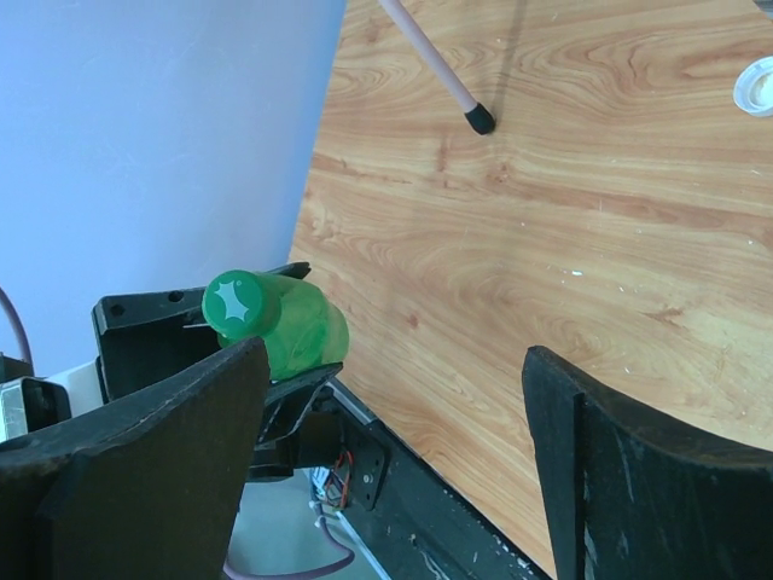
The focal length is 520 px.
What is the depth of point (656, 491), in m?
0.065
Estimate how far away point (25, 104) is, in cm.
61.0
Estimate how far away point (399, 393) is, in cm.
53.6
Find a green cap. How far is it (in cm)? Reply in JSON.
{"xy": [239, 301], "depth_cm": 22.5}
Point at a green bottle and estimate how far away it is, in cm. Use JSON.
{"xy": [271, 307], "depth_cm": 23.0}
